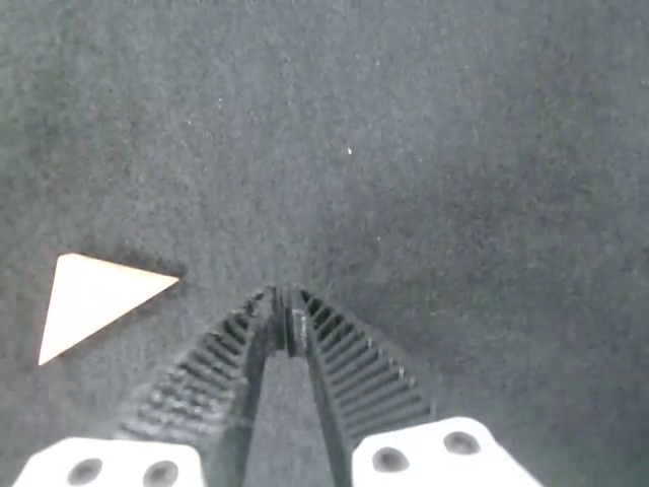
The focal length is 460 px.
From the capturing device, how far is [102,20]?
144 millimetres

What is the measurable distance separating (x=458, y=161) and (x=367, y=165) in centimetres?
2.8

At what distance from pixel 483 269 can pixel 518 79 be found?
0.059 meters

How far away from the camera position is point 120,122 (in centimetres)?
14.5

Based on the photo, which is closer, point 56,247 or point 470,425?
point 470,425

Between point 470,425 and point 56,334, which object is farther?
point 56,334

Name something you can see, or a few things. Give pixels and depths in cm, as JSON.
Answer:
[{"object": "small pale wooden triangle", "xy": [92, 298], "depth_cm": 13.9}]

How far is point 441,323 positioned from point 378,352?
0.053m

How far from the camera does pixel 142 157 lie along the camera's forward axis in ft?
0.476

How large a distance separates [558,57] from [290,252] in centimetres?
10.1

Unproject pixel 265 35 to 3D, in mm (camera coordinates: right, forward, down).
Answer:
(-17, 143, -62)

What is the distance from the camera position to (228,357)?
9.6 centimetres

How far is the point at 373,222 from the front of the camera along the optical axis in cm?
14.4

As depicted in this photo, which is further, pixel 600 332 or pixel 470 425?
pixel 600 332

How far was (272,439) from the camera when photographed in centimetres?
14.7

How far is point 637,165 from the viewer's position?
141 millimetres

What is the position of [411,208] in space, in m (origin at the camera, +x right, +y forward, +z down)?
(0.029, 0.143, -0.009)

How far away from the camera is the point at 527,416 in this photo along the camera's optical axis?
145 mm
